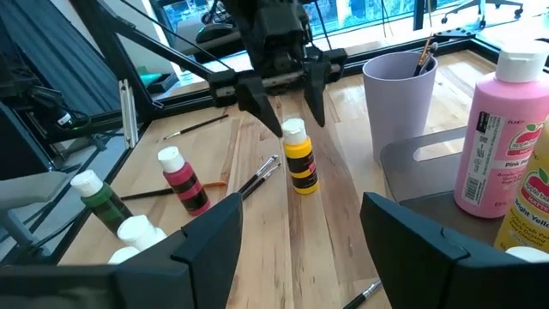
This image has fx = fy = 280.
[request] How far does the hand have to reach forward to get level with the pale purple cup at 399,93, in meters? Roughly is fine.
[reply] 0.19
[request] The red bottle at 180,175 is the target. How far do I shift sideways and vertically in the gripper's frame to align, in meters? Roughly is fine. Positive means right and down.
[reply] [-0.13, 0.09]
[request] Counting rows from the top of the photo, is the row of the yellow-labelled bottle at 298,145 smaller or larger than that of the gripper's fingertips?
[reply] Smaller
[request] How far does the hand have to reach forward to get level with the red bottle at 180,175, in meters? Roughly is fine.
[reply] 0.21
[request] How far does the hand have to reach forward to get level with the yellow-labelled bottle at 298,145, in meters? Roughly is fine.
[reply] 0.20
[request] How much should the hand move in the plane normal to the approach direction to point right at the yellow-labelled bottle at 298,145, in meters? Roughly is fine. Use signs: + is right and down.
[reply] [0.01, 0.05]
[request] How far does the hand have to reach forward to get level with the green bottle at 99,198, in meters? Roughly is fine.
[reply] 0.20
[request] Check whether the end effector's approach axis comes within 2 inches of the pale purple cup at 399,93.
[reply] Nope
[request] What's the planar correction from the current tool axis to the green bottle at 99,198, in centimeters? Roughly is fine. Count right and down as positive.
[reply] [-23, 11]
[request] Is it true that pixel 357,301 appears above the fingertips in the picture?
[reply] Nope
